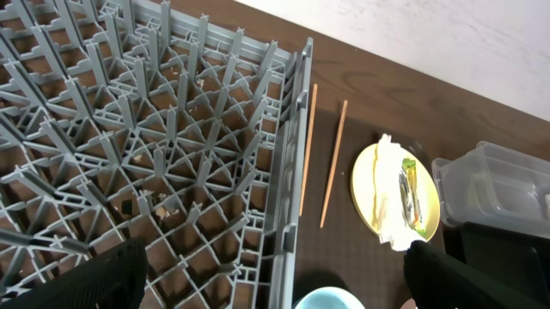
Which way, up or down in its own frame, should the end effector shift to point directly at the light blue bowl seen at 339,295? down
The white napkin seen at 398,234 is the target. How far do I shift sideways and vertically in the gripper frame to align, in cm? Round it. right by 19 and down by 23
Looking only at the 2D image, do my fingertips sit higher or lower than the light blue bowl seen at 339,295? higher
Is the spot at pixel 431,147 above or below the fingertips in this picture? above
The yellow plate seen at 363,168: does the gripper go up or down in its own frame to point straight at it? down
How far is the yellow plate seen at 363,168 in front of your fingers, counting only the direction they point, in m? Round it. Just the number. 0.36
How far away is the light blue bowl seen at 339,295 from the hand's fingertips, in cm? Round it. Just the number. 31
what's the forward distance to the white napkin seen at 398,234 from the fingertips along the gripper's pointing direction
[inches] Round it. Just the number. 10
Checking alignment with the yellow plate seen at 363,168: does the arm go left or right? right
